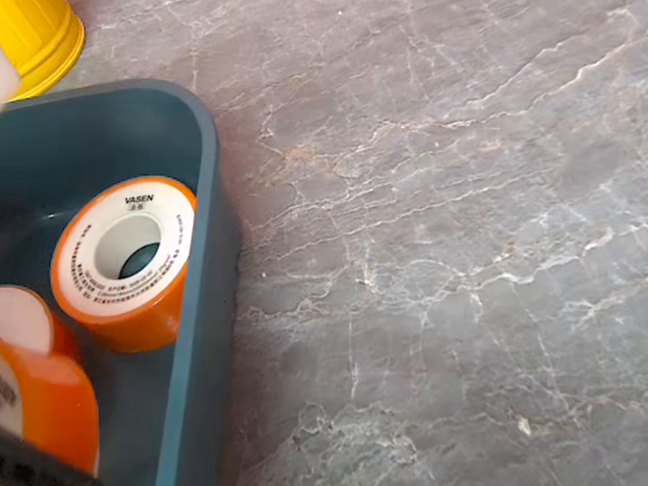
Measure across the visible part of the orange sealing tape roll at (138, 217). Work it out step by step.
True size ≈ 7.2 cm
Edge pixels: (106, 347), (134, 179)
Size in pixels = √((134 − 106)² + (347 − 179)²) = 170 px
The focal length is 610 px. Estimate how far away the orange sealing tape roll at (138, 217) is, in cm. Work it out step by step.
Depth = focal length × true size / size in pixels = 610 × 7.2 / 170 = 25.8 cm
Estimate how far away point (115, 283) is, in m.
0.254
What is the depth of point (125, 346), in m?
0.254
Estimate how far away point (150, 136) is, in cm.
27.7
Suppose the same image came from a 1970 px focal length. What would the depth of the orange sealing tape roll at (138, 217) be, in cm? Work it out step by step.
Depth = focal length × true size / size in pixels = 1970 × 7.2 / 170 = 83.4 cm
